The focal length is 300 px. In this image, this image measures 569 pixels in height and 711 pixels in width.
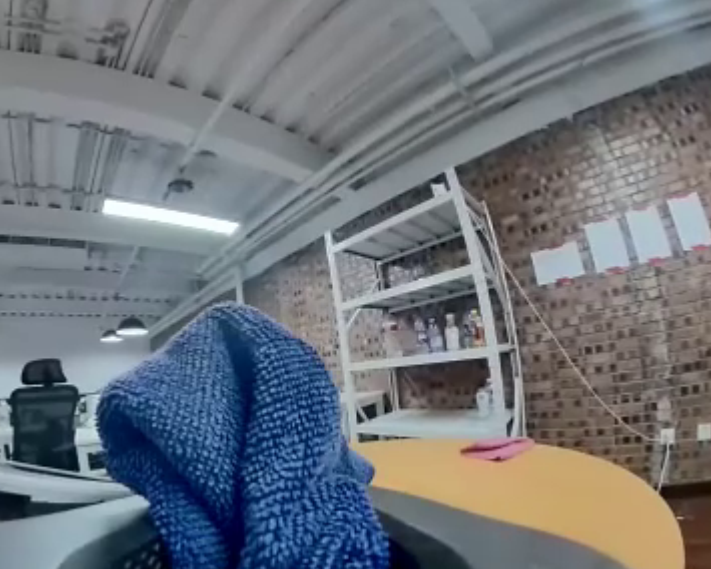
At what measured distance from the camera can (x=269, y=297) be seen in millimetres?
3679

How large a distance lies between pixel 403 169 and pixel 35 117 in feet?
9.668

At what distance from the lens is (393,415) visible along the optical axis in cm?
214.6

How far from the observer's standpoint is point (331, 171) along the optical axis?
2479 millimetres

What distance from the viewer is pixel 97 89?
1.240m

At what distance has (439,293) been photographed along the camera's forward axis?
224.4cm

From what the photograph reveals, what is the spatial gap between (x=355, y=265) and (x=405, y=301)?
71.5 cm

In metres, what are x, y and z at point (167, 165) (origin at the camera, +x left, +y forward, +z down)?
(1.650, 2.382, -1.168)

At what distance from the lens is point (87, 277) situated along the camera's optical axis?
350.2 cm

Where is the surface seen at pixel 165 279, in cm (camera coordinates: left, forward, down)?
(310.2, 436.2, -16.9)

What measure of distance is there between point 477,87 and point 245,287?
3.422m

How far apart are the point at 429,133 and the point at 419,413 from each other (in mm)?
2038

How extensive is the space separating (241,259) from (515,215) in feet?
10.754

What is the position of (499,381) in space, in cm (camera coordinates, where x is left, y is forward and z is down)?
(-71.9, 142.5, 44.6)

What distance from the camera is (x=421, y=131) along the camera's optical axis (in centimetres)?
220.6

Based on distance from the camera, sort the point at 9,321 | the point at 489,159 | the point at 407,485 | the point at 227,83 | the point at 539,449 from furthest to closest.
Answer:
the point at 9,321, the point at 489,159, the point at 227,83, the point at 539,449, the point at 407,485

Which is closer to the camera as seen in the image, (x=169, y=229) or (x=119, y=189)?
(x=119, y=189)

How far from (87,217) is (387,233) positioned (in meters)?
3.047

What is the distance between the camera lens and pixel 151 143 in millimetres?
2069

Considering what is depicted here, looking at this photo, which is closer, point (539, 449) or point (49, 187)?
point (539, 449)

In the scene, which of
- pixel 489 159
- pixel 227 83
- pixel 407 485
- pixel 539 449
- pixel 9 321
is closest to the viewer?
pixel 407 485

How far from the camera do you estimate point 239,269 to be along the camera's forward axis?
3.994 m

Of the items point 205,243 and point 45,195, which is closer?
point 45,195
